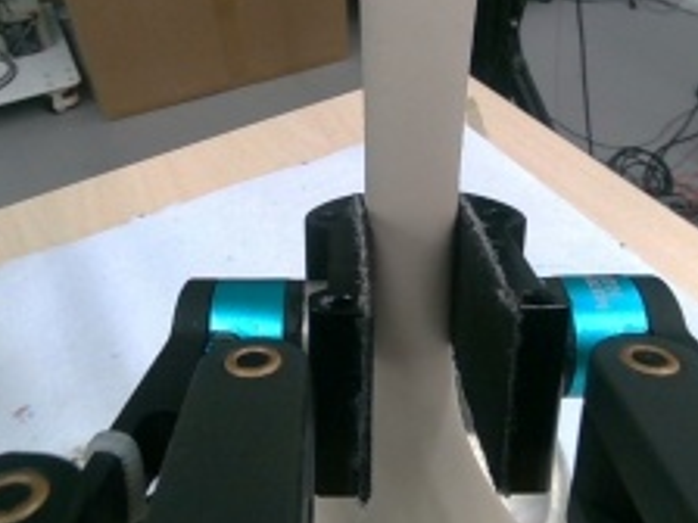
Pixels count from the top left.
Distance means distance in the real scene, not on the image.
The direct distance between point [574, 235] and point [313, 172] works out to 0.192 m.
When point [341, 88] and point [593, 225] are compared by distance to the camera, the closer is point [593, 225].
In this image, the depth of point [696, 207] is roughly 1.450 m.
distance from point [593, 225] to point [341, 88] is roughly 1.560 m
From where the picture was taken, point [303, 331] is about 0.082 m away.
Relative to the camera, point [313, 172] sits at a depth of 0.507 m.
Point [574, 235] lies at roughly 0.441 m from the camera.
